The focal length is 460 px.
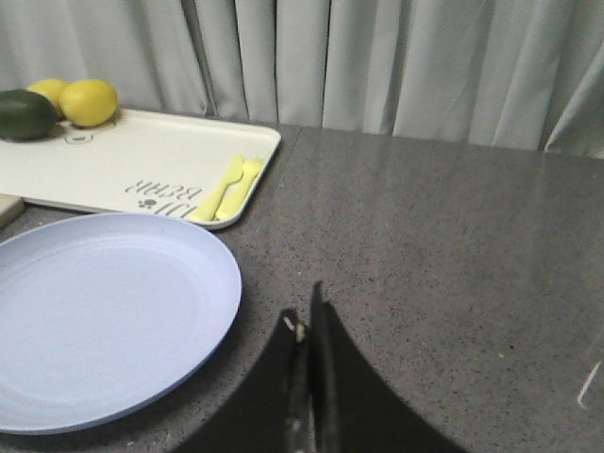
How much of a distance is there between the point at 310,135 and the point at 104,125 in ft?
1.003

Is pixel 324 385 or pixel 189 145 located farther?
pixel 189 145

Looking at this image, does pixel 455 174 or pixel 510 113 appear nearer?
pixel 455 174

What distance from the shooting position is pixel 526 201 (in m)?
0.578

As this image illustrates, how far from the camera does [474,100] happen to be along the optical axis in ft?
2.273

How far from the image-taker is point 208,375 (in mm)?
341

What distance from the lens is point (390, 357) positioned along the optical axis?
0.362 m

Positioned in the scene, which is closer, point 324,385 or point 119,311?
point 324,385

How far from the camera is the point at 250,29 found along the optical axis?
0.681m

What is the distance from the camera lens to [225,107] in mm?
756

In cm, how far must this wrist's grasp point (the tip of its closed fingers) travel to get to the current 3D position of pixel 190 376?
21.7

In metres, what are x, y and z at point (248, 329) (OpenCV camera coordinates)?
(-0.041, 0.093, 0.379)

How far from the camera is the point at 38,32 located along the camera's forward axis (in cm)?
74.6

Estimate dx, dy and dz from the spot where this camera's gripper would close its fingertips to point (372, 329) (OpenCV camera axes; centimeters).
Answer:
(5.7, 6.2, 26.8)

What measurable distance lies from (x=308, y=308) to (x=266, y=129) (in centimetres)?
35.6

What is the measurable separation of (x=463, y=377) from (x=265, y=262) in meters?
0.199

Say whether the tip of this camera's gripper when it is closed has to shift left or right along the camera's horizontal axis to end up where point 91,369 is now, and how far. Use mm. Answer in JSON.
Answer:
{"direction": "left", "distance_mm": 153}

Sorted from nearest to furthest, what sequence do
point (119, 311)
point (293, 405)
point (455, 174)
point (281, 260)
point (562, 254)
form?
1. point (293, 405)
2. point (119, 311)
3. point (281, 260)
4. point (562, 254)
5. point (455, 174)

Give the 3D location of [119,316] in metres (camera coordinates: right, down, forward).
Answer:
(-0.146, 0.082, 0.379)

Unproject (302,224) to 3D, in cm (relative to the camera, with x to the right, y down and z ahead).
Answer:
(0.4, 0.9, 50.8)

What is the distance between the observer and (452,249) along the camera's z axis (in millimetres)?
484

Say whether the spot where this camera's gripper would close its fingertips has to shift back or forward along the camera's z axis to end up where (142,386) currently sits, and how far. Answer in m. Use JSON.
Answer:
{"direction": "forward", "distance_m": 0.207}

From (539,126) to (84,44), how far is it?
71.0 centimetres

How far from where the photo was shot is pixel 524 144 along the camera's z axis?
70.9cm

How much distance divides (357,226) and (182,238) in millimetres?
188

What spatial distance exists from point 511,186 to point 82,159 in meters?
0.554

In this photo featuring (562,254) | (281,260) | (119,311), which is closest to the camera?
(119,311)
